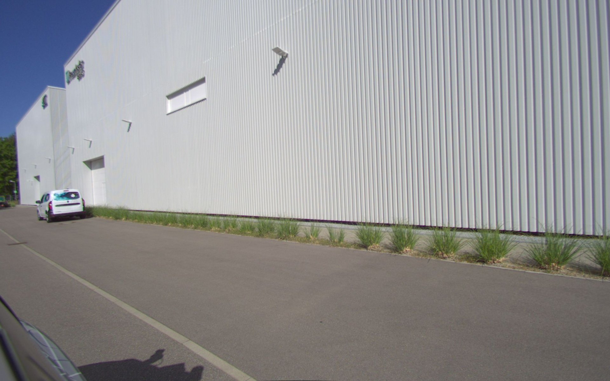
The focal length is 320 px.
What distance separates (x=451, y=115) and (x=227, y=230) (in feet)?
23.2

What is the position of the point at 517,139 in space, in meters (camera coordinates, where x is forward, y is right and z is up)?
(6.90, 4.72, 1.05)

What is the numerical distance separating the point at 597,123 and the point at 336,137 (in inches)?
238

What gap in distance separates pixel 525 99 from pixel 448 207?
2.79 meters

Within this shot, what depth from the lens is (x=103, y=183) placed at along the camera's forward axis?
2806 cm

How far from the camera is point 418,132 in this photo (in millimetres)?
8252

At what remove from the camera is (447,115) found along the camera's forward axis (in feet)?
25.7

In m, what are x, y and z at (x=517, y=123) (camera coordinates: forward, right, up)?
(6.84, 4.68, 1.38)

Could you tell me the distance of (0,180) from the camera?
6786 cm

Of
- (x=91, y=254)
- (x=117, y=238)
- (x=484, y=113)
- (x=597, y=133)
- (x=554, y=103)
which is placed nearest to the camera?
(x=597, y=133)

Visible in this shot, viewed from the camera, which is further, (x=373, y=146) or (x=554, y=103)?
(x=373, y=146)

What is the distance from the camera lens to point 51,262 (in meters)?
7.63

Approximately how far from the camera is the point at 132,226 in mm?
14179

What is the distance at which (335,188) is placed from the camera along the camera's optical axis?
399 inches

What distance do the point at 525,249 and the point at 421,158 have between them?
3531 millimetres

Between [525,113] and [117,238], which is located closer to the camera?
[525,113]

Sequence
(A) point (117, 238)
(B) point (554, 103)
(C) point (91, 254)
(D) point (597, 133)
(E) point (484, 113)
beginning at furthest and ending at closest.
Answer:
(A) point (117, 238) → (C) point (91, 254) → (E) point (484, 113) → (B) point (554, 103) → (D) point (597, 133)

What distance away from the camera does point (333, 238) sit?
732 centimetres

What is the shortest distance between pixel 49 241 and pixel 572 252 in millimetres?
14590

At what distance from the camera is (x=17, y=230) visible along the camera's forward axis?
51.2 ft

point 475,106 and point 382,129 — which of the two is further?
point 382,129

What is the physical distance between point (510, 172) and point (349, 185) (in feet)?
13.6

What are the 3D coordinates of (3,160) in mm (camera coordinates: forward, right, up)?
(69602, -65188, 6157)
